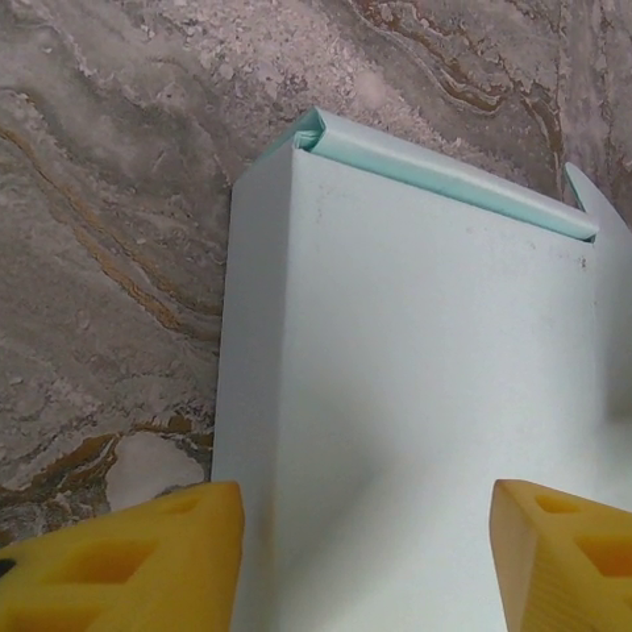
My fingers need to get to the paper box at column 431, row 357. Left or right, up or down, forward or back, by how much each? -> Your fingertips get to the paper box at column 431, row 357 if you move the hand 0.6 in right, 0.5 in up and 1.3 in forward.
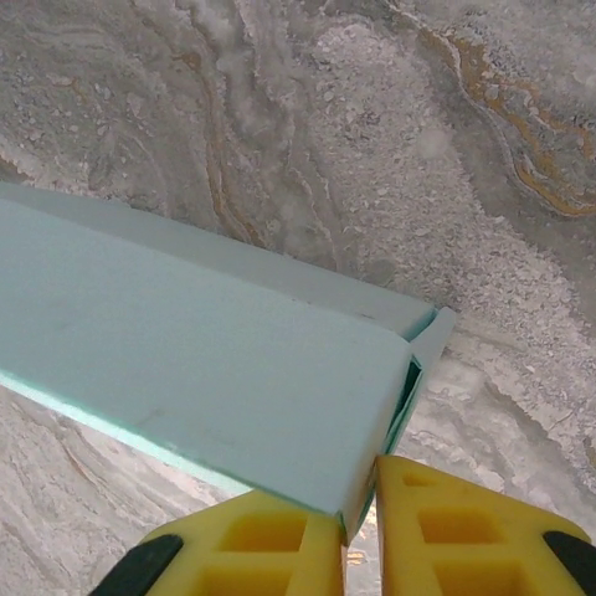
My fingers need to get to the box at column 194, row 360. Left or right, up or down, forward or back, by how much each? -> Your fingertips get to the box at column 194, row 360 if you move the hand 1.2 in left, 1.0 in up and 0.1 in forward.
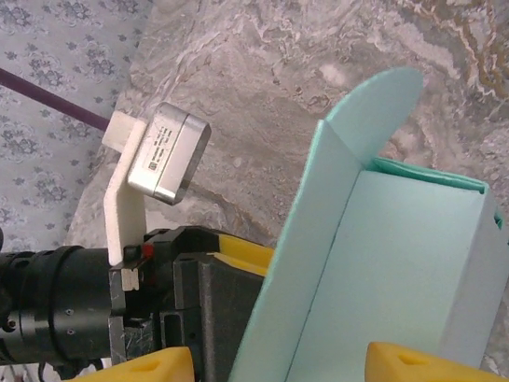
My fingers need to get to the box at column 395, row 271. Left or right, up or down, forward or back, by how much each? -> Your fingertips get to the box at column 395, row 271 if you move the hand 1.3 in right, 0.6 in up and 0.8 in forward.
